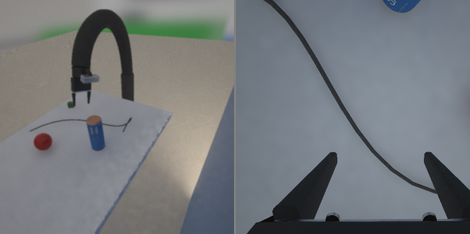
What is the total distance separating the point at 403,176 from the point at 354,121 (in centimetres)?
10.4

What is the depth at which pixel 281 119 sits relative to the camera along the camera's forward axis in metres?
0.197

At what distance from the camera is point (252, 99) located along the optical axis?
19.2 centimetres

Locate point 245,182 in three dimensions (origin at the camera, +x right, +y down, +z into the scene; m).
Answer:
(-0.114, 0.073, 0.202)

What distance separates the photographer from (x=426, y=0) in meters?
0.195

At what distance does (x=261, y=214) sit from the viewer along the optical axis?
20.8 cm

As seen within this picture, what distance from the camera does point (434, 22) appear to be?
7.84 inches

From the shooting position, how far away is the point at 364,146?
0.211 meters

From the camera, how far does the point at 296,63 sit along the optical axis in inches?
7.52

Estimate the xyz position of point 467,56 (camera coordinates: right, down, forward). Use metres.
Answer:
(0.166, -0.088, 0.209)

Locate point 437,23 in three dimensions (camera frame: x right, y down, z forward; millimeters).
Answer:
(114, -124, 200)

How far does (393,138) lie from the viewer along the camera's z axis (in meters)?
0.213

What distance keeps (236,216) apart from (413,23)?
1.007 ft

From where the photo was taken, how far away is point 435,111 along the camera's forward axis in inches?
8.46
